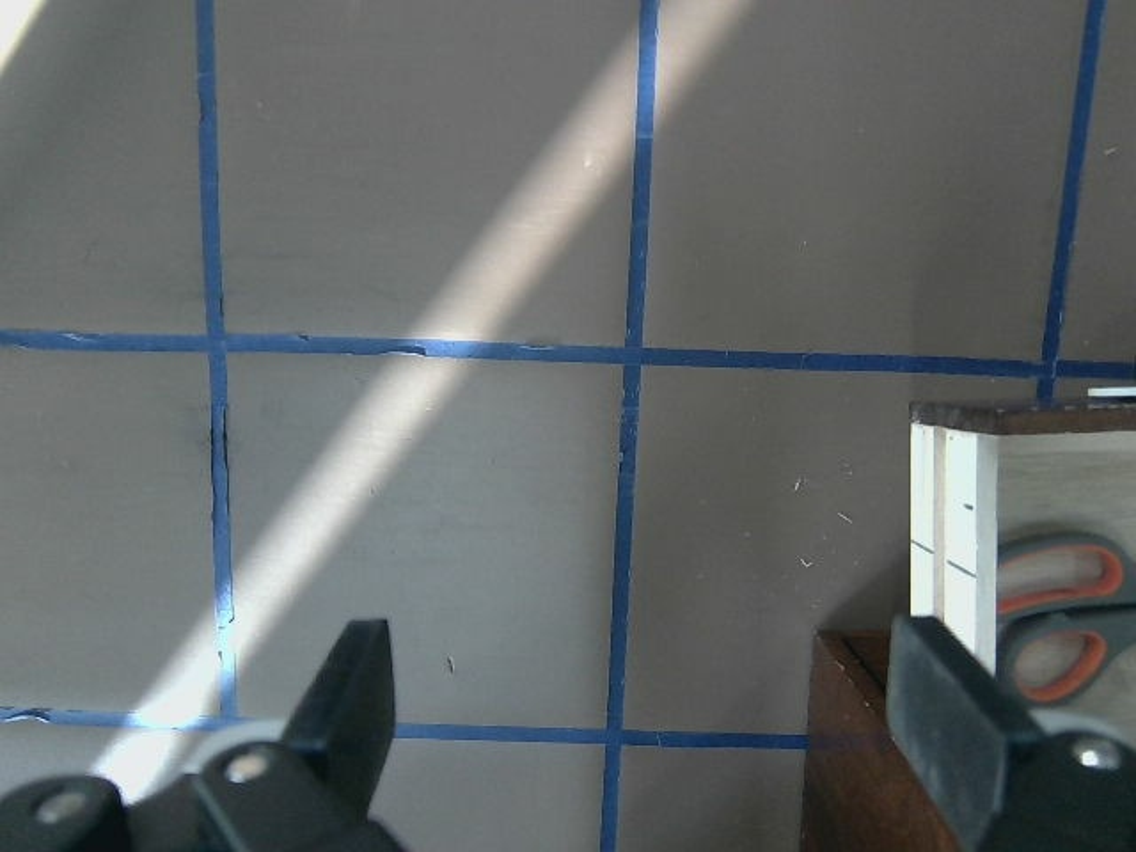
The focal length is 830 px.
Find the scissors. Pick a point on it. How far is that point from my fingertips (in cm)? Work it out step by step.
Where the fingertips would meet: at (642, 625), depth ≈ 15.9 cm
Scissors: at (1067, 586), depth ≈ 36.6 cm
Forward = object depth - fingertip depth = 36.6 - 15.9 = 20.7 cm
Right of the fingertips ≈ 20.3 cm
Down from the fingertips ≈ 3.3 cm
Straight-line distance = √(forward² + right² + down²) = √(20.7² + 20.3² + 3.3²) = 29.2 cm
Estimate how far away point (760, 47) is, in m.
0.44
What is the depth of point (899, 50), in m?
0.44
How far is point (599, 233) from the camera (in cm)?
46.0
